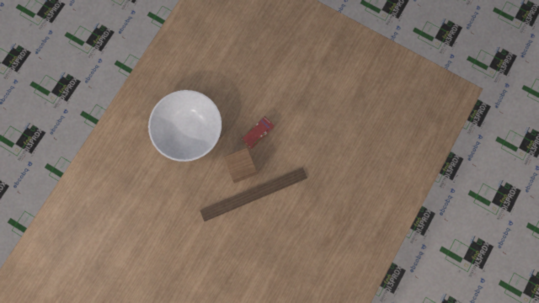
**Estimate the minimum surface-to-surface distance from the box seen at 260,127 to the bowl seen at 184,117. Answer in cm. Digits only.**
4.3

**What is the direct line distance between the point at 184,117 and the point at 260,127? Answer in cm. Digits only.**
15.2

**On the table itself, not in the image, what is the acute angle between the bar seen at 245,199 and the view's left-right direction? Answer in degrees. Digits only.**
23

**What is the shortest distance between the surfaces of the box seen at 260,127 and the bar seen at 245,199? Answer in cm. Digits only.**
7.0

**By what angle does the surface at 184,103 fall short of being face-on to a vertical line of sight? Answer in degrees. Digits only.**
51

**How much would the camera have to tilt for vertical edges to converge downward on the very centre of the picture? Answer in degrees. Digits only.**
10

